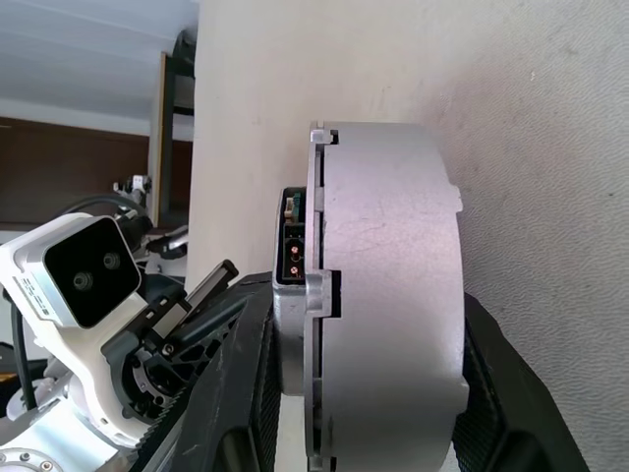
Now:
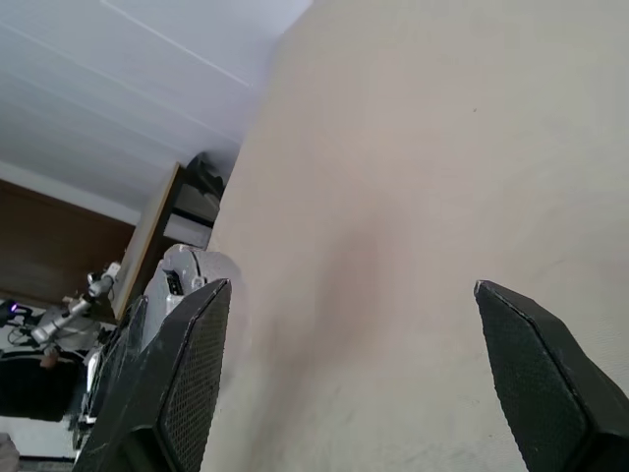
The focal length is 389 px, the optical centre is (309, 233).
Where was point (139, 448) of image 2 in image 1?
on the gripper
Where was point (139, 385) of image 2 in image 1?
on the gripper
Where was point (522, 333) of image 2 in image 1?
on the gripper
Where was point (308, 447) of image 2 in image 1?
hidden
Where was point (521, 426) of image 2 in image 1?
on the gripper
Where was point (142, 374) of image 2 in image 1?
on the gripper
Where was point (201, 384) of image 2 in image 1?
on the gripper
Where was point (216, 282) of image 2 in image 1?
on the gripper
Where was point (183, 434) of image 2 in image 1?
on the gripper
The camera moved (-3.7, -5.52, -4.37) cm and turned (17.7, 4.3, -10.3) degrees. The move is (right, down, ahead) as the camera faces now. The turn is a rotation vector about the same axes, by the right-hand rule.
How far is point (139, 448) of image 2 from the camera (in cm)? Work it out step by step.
In image 1: it moves with the camera, so can't triangulate
Estimated depth ~ 5.9 cm
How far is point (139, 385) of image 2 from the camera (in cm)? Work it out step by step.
In image 1: it moves with the camera, so can't triangulate
Estimated depth ~ 6.5 cm
